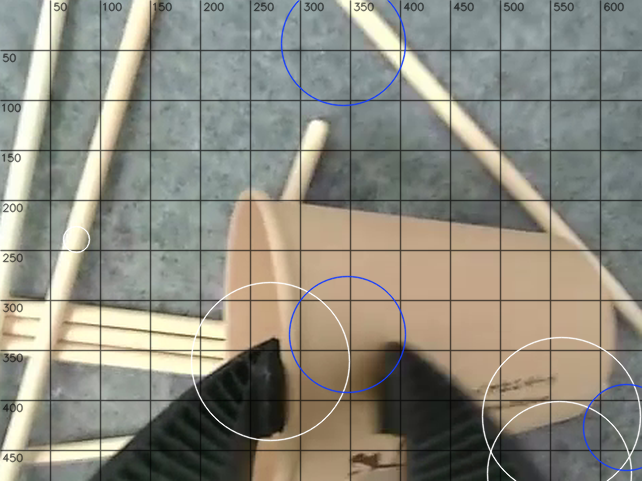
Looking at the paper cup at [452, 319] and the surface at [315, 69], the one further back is the surface at [315, 69].
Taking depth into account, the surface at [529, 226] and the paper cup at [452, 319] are 0.056 m apart.
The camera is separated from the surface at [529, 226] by 0.179 m.
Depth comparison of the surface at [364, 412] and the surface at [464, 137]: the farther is the surface at [464, 137].
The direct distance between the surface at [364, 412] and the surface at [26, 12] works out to 0.136 m.
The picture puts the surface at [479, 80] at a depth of 0.171 m.
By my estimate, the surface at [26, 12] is 0.168 m from the camera.
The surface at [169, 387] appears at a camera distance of 0.188 m.
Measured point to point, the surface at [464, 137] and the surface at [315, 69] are 0.046 m apart.
